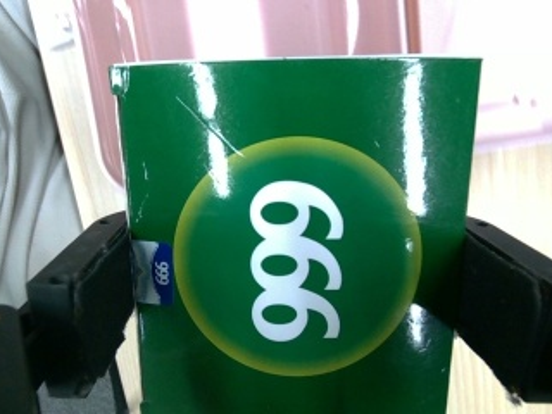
What distance separates the point at 19,57 from the point at 418,340 (centimeters)? Format: JSON

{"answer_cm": 42.1}

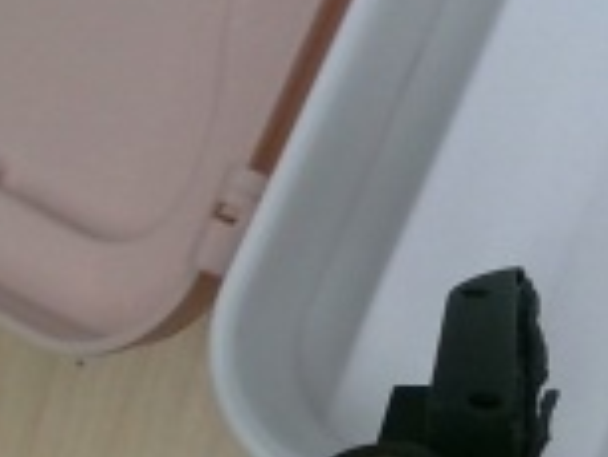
What distance separates the point at 272,363 from the point at 502,256 (centimeters)? Format: JSON

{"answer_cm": 4.8}

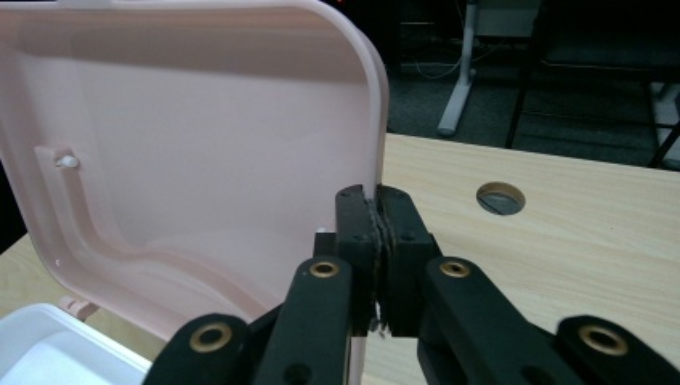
What distance separates the point at 675,158 from the point at 84,260 (centimeters)? Format: JSON

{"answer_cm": 159.8}

